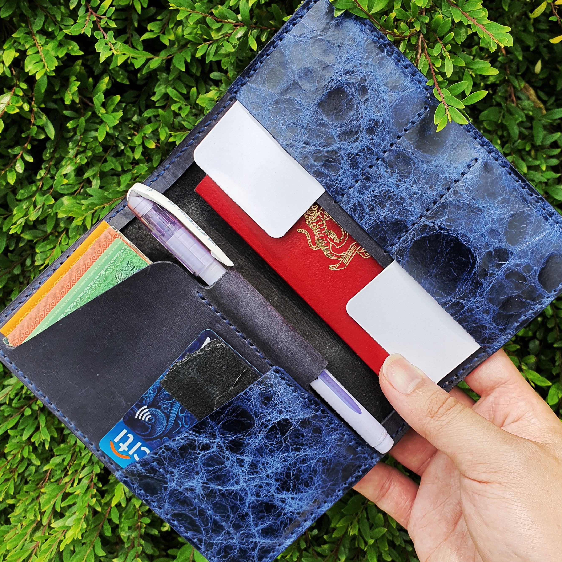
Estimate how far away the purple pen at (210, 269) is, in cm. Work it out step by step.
Edge pixels: (131, 186), (392, 446)
True span across the line of sight ≈ 15.2 cm
Apparent span = √((392 − 131)² + (446 − 186)²) = 368 px
Focal length ≈ 640 px
Depth = focal length × true span ÷ apparent span = 640 × 15.2 ÷ 368 = 26.4 cm
